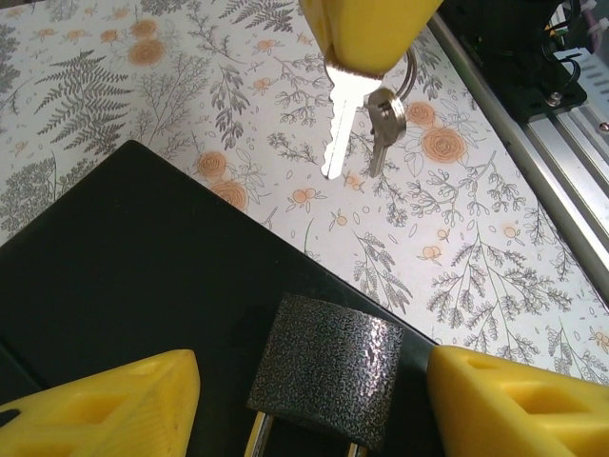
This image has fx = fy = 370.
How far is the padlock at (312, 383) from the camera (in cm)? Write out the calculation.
Actual size ~ 3.0 cm
Edges: (257, 373), (390, 398)
Size in pixels = sqrt((390 - 257)**2 + (398 - 373)**2) = 135 px
Depth = focal length * actual size / size in pixels = 370 * 3.0 / 135 = 8.2 cm
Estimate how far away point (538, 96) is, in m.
0.347
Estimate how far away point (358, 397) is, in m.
0.078
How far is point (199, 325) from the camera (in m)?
0.110
